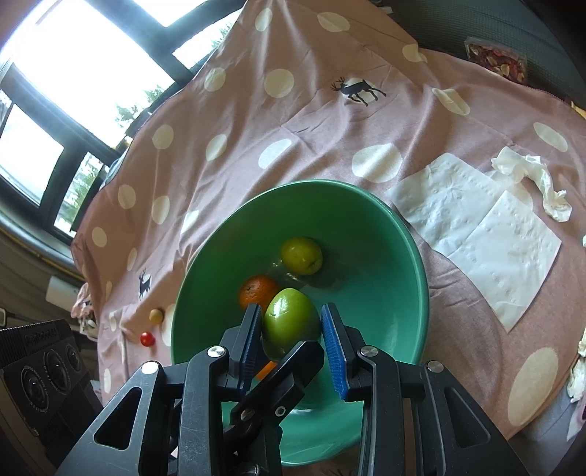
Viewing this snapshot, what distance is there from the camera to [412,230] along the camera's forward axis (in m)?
0.185

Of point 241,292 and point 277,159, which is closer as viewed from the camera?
point 241,292

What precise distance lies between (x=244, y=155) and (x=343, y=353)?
0.414 metres

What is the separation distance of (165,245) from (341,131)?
0.403m

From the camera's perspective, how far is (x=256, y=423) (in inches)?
2.59

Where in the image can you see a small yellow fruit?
(156, 315)

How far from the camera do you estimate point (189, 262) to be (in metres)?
0.282

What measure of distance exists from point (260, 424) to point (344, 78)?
481mm

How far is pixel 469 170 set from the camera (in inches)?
6.97

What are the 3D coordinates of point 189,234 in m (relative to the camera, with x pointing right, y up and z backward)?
(-0.166, 0.028, -0.340)

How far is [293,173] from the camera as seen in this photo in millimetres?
299

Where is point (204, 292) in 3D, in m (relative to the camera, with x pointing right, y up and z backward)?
(-0.087, -0.041, -0.209)

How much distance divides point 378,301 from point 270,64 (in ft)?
1.606

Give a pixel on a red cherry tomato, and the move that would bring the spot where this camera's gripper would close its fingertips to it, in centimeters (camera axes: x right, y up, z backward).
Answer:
(147,339), offset (-25.4, -11.8, -18.4)

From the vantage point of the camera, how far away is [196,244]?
12.01 inches

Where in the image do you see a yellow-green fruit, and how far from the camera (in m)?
[301, 255], 0.201 m

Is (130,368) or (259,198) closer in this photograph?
(259,198)

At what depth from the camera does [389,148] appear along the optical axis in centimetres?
24.1

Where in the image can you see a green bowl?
(399, 234)

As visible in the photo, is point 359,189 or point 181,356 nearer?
point 359,189

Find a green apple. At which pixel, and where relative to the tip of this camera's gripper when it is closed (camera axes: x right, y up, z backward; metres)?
(289, 320), offset (-0.003, 0.003, 0.024)

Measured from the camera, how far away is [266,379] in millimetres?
84
